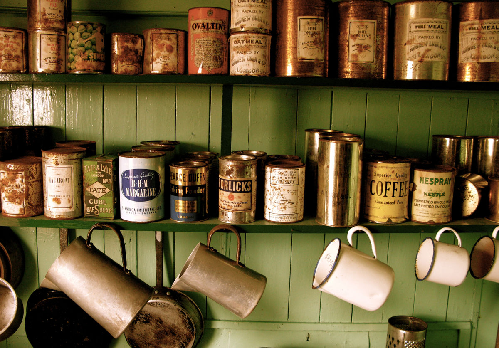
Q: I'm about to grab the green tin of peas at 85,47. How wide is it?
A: around 7.2 centimetres
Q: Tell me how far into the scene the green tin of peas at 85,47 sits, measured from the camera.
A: around 111.2 centimetres
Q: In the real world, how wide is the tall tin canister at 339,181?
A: around 10.7 centimetres
